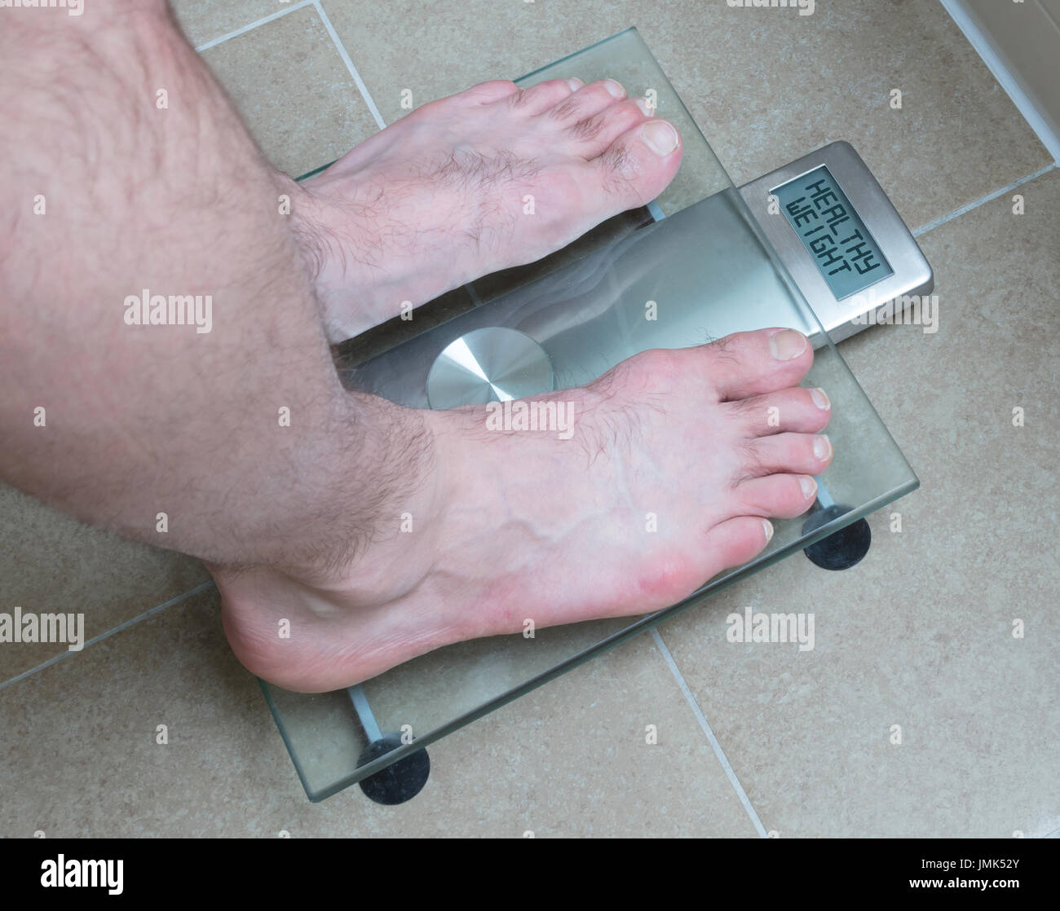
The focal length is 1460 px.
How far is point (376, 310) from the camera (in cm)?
64.8
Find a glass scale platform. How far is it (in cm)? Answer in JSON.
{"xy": [580, 346], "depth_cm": 65.8}
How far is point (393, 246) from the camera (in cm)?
63.6
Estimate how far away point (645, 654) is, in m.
0.666
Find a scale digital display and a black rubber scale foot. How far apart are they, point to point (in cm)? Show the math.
Scale digital display: pixel (832, 232), depth ≈ 67.7 cm
Black rubber scale foot: pixel (395, 773), depth ≈ 65.2 cm
Offset across the image ≈ 31.7 cm
Depth offset = 67.7 − 65.2 = 2.5 cm
Total distance = √(offset across the image² + depth offset²) = √(31.7² + 2.5²) = 31.8 cm
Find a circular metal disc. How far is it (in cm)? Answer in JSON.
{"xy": [488, 369], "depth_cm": 65.1}
